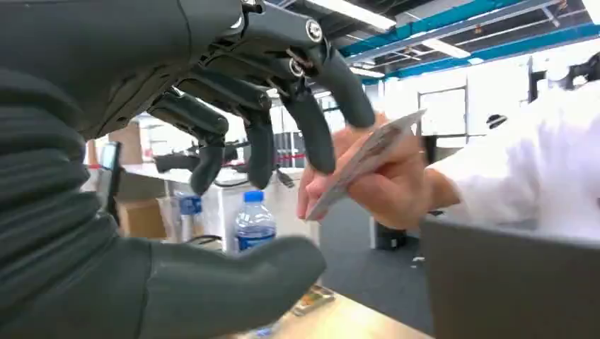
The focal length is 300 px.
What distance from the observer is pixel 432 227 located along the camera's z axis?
185 millimetres

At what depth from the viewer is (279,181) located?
0.543 meters

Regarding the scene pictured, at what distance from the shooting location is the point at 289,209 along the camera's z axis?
53.9 cm

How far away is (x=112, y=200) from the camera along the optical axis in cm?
116.7
